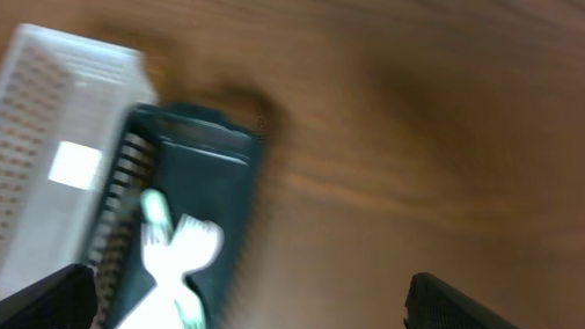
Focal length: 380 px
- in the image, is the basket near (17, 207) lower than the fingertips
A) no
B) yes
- A
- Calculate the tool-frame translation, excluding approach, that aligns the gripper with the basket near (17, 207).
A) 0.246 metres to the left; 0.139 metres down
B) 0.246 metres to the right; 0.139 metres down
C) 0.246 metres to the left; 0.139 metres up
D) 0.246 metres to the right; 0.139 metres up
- A
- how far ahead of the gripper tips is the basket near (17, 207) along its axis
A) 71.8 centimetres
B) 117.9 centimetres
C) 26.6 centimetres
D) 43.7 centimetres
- C
